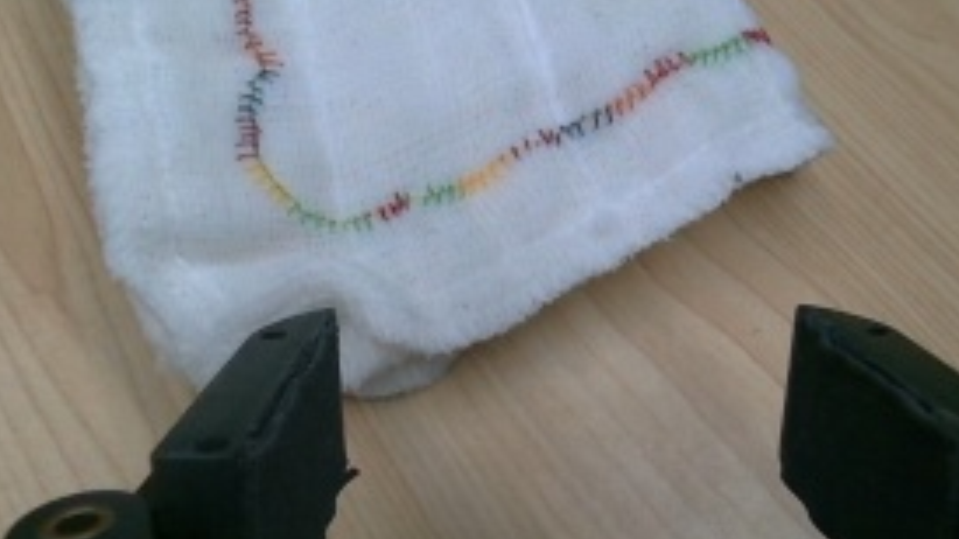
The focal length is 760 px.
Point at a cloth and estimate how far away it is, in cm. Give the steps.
Location: (435, 85)
Edges: (89, 140), (827, 140)
Size in pixels = 827 − 89 = 738 px
Actual size ≈ 14.4 cm
Distance from the camera = focal length × actual size ÷ size in pixels = 760 × 14.4 ÷ 738 = 14.8 cm
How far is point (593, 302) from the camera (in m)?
0.163
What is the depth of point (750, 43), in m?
0.163
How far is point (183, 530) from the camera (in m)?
0.066
